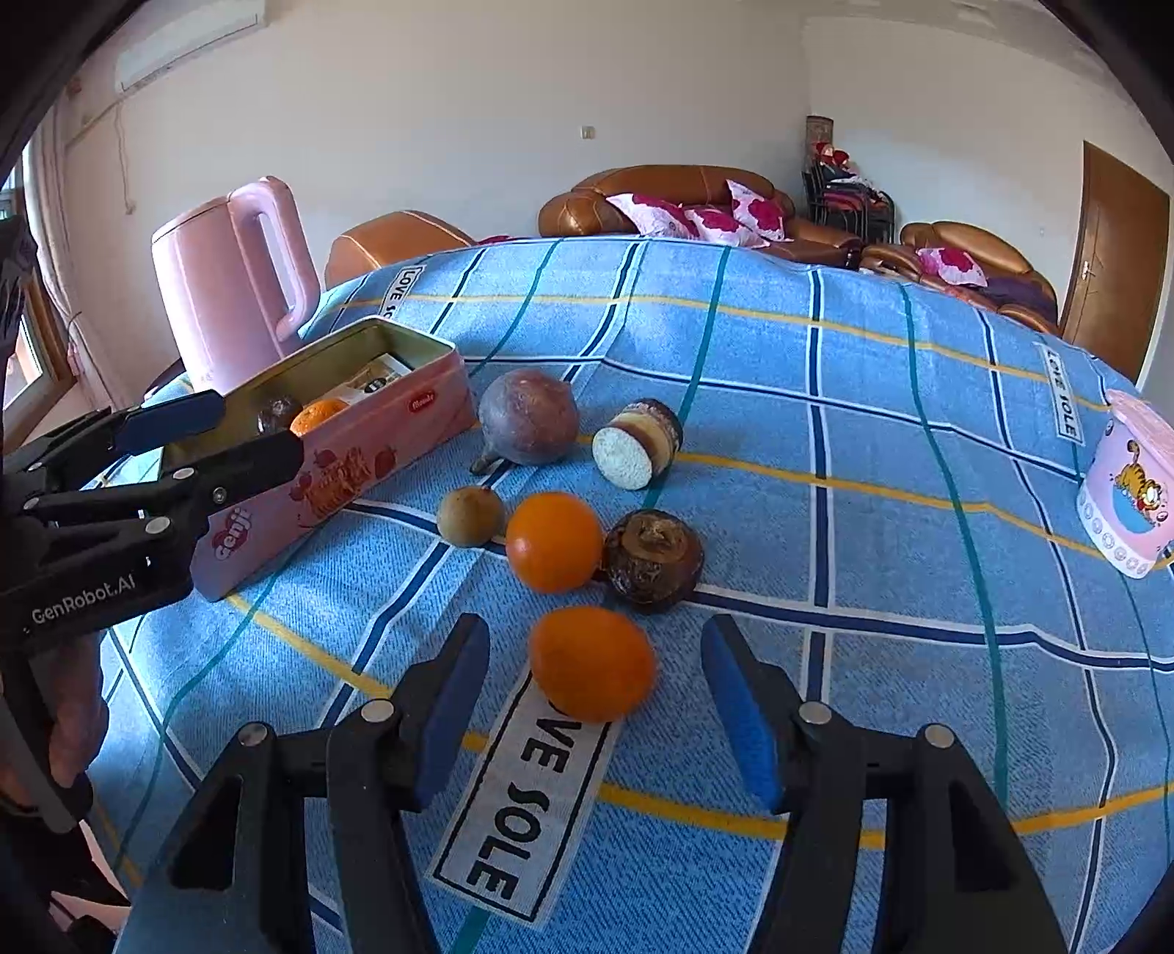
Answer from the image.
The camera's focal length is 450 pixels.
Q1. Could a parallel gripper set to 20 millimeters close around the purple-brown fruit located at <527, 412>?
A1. No.

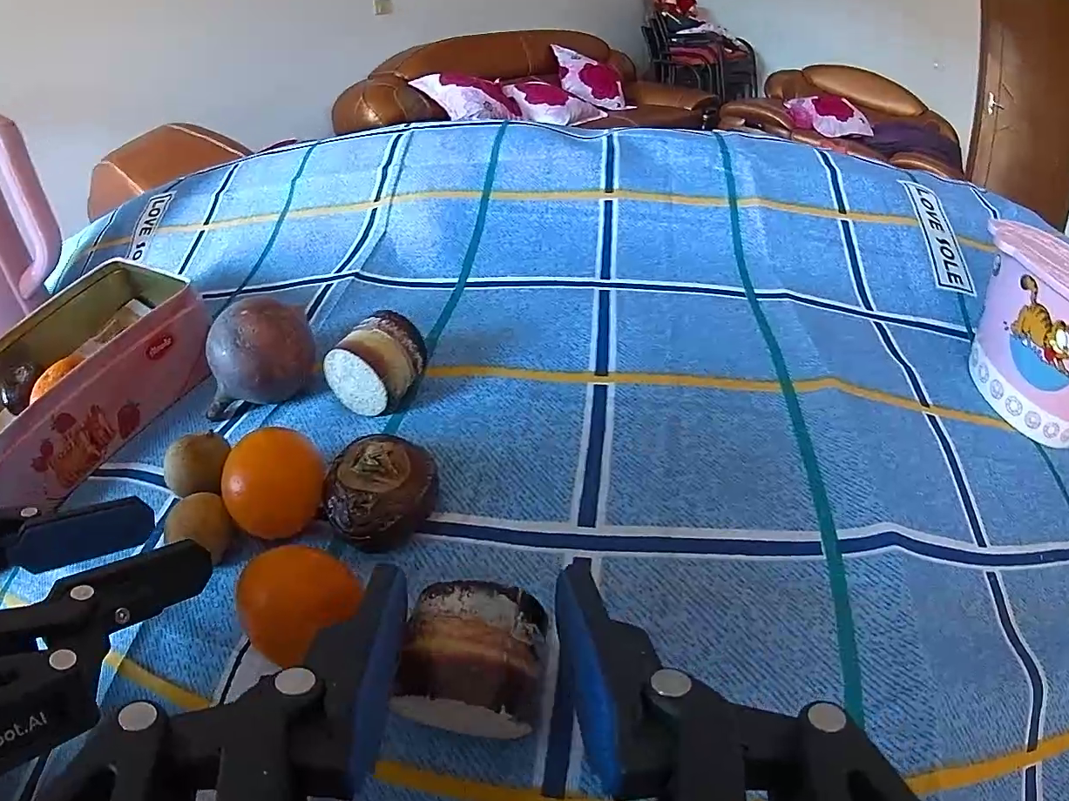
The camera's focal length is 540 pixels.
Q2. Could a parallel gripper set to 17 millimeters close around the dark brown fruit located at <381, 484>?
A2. No.

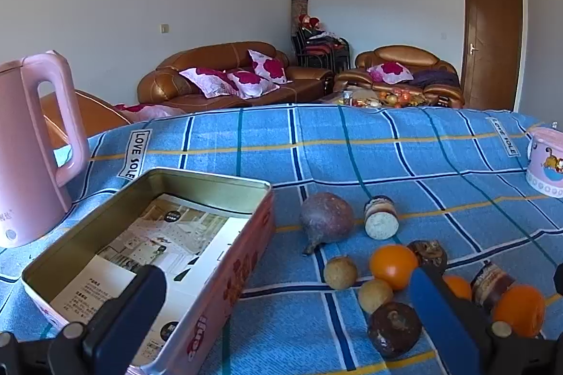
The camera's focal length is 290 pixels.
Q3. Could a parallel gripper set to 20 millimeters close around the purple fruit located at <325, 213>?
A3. No.

